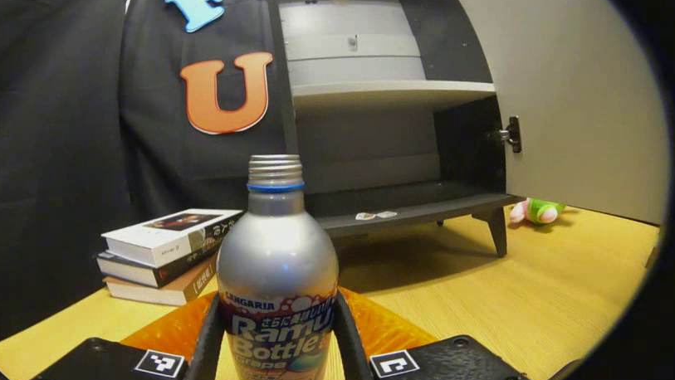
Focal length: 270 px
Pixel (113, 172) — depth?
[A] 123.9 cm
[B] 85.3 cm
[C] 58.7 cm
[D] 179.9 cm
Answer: [C]
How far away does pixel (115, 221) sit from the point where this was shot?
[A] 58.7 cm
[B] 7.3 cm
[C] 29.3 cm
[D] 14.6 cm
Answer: [A]
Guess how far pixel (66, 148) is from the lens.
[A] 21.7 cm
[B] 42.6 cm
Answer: [B]
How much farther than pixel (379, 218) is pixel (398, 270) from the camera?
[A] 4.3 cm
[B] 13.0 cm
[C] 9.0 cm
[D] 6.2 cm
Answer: [C]
